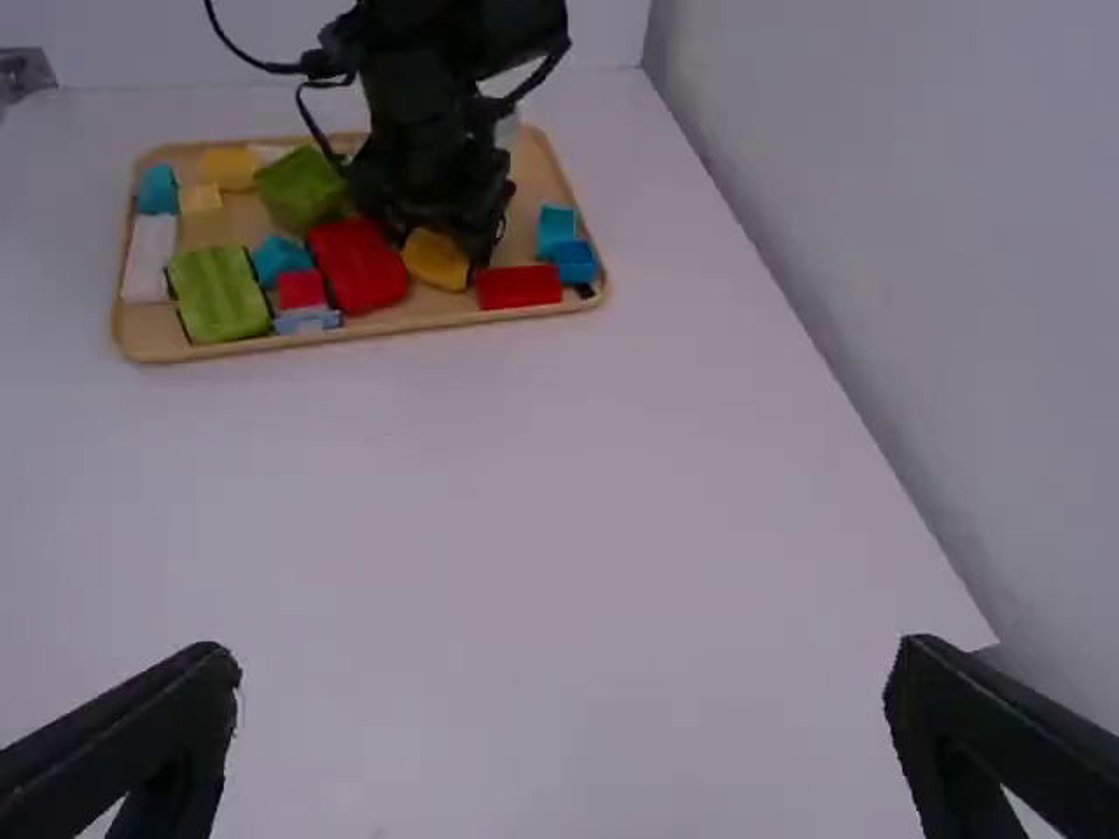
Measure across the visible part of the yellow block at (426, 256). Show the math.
Real size ≈ 5.5 cm
Endpoints: (404, 248), (467, 272)
Size in the image = sqrt((467 - 404)^2 + (272 - 248)^2) = 67 px
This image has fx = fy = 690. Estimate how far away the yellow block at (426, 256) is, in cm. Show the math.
Depth = focal length * real size / size in the image = 690 * 5.5 / 67 = 56.6 cm
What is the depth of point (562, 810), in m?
0.34
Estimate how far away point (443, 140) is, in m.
0.44
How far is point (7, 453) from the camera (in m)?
0.43
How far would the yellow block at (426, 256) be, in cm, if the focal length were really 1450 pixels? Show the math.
Depth = focal length * real size / size in the image = 1450 * 5.5 / 67 = 119.0 cm
